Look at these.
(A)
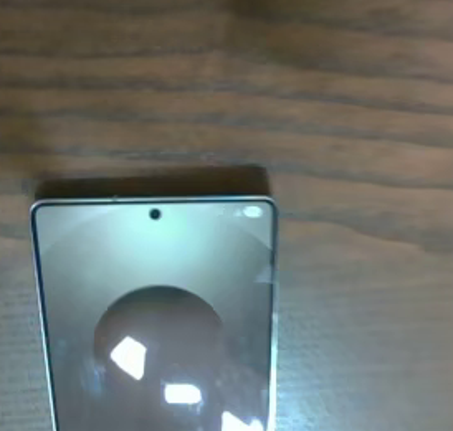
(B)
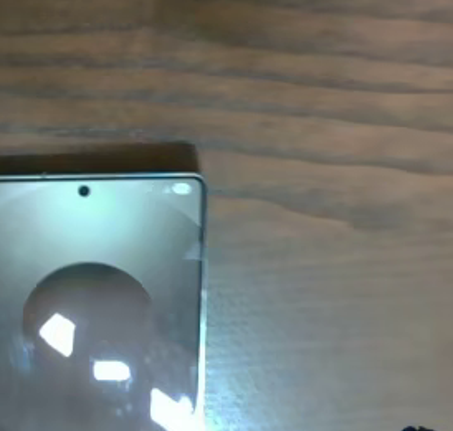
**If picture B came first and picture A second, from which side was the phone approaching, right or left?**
left

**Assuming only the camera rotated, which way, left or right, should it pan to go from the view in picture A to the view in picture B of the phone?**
right

